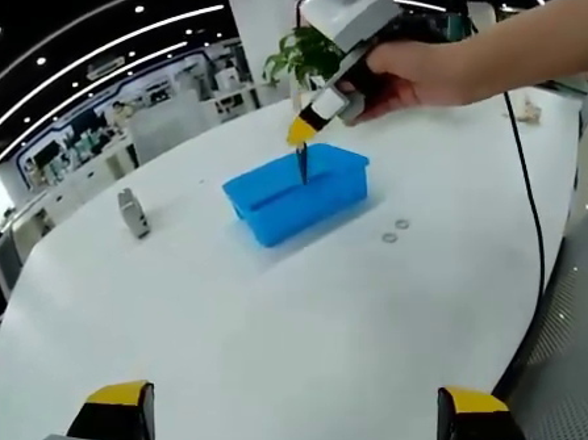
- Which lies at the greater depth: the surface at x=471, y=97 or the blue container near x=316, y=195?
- the blue container near x=316, y=195
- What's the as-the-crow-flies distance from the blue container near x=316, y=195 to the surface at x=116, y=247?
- about 15.4 in
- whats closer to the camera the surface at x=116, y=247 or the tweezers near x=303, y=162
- the tweezers near x=303, y=162
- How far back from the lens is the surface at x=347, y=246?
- about 11.5 in
